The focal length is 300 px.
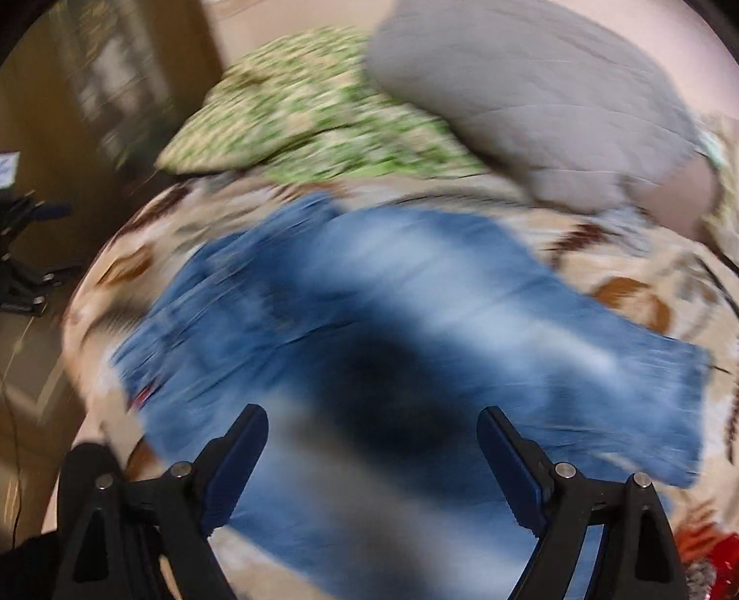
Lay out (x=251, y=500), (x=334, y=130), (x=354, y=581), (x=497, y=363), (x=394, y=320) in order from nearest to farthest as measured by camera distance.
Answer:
1. (x=354, y=581)
2. (x=251, y=500)
3. (x=497, y=363)
4. (x=394, y=320)
5. (x=334, y=130)

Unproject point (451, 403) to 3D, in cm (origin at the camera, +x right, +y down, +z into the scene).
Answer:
(5.5, 6.7, 18.5)

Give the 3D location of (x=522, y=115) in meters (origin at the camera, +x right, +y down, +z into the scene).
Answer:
(0.191, -0.236, 0.291)

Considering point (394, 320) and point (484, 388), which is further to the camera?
point (394, 320)

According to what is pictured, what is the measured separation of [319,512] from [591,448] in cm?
17.5

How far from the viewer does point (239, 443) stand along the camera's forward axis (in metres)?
0.079

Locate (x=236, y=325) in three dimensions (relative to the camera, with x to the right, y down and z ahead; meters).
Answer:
(-0.111, 0.020, 0.233)

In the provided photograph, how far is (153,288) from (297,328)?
0.223m

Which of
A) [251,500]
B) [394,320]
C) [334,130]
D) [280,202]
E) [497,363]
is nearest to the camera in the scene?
[251,500]

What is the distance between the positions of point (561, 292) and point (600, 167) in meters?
0.190

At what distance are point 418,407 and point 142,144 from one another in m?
1.162

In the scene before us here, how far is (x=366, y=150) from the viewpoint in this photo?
422mm

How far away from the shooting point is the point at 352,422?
0.186 meters

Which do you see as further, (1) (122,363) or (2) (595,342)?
(1) (122,363)

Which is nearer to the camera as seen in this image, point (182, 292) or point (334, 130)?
point (182, 292)

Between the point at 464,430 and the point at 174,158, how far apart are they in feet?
2.318

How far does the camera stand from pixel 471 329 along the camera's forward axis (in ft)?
0.724

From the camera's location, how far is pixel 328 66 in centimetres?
40.7

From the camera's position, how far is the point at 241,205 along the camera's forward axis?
38.7 cm

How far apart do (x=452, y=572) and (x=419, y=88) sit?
0.557 m

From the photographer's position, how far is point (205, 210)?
40.2 centimetres

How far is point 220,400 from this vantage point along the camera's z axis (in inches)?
8.09

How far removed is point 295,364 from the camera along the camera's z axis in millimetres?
217
